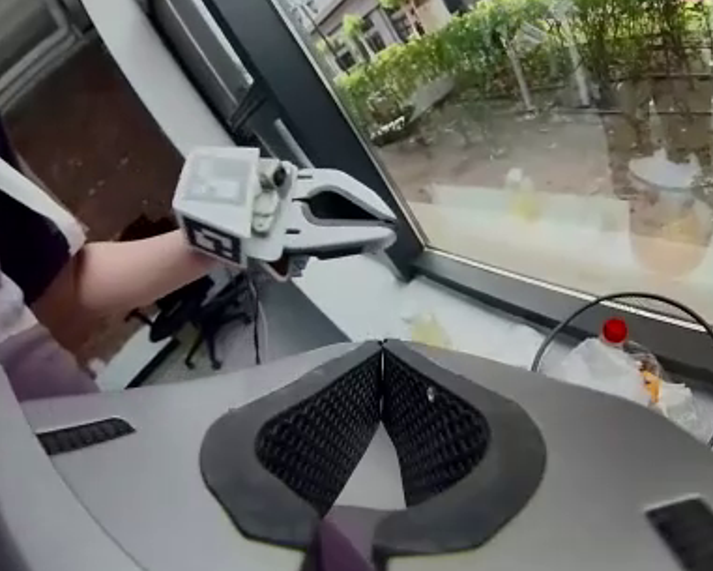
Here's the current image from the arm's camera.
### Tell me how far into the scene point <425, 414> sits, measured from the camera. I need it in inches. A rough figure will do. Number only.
4

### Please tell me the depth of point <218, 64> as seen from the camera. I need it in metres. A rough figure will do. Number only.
0.81

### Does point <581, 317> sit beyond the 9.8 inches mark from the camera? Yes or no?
Yes.

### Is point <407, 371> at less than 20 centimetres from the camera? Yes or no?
Yes.

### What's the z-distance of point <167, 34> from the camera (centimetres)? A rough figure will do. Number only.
76

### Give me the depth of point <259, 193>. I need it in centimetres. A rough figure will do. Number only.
23

